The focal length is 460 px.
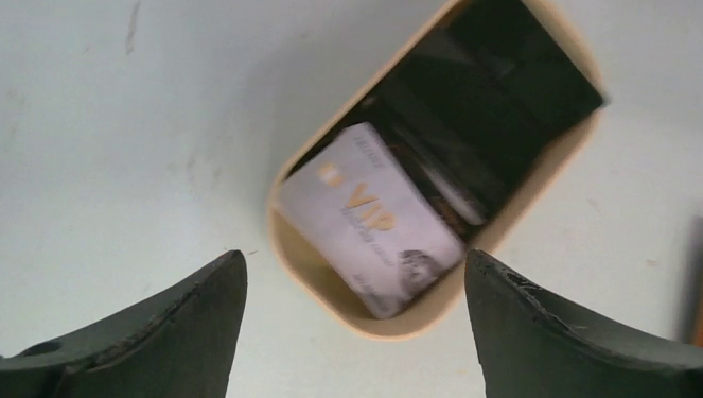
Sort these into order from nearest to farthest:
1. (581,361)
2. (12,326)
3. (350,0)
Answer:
(581,361) → (12,326) → (350,0)

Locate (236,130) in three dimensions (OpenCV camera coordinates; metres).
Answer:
(-0.059, -0.035, 0.235)

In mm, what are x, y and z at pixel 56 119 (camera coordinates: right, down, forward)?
(-138, -37, 215)

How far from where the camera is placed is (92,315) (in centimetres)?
21.6

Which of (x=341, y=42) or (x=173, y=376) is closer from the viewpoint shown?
(x=173, y=376)

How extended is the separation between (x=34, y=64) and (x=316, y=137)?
0.450 ft

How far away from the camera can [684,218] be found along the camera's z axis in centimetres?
30.2

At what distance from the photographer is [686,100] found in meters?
0.31

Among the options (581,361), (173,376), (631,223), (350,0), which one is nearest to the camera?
(581,361)

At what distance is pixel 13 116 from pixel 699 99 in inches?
16.09

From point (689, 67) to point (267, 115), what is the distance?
0.945 feet

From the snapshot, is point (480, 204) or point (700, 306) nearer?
point (480, 204)

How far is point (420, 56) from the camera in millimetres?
227

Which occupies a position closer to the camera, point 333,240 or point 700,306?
point 333,240

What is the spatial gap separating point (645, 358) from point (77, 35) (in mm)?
252

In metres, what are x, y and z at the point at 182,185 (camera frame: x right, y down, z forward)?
(-0.084, -0.007, 0.228)

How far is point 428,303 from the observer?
0.23 metres

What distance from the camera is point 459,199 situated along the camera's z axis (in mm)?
231

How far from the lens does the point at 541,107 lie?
9.49 inches

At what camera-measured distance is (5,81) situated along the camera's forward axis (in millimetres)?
211

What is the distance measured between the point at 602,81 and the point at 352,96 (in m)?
0.17

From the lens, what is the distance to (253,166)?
0.24 meters

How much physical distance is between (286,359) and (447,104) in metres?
0.16
